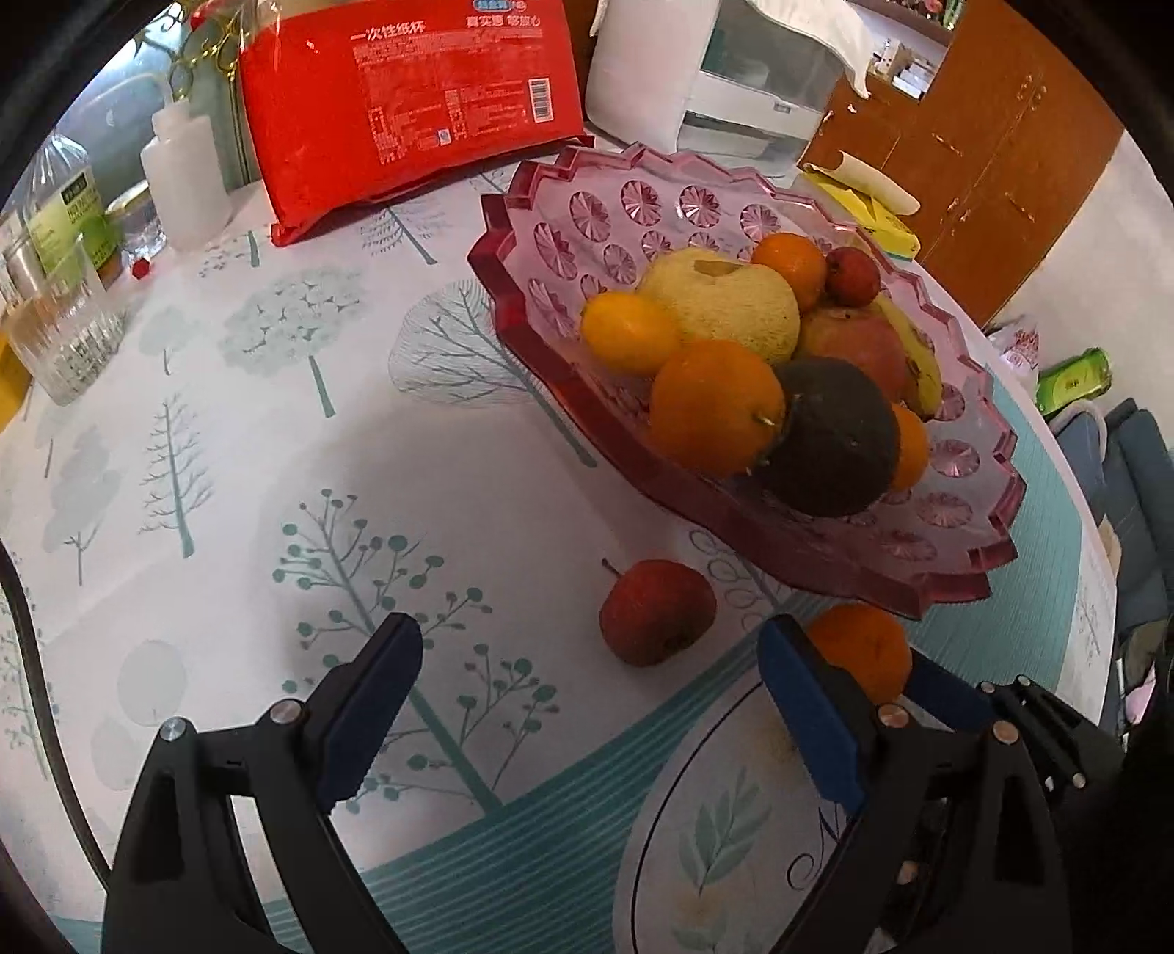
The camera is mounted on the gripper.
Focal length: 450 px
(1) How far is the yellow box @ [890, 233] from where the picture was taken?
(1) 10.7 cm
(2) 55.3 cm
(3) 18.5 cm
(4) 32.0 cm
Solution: 4
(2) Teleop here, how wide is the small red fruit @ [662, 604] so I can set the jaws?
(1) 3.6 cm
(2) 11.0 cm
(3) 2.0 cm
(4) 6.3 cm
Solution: 1
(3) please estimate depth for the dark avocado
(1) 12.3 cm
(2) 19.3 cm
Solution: 1
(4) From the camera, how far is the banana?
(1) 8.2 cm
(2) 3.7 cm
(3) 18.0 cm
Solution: 3
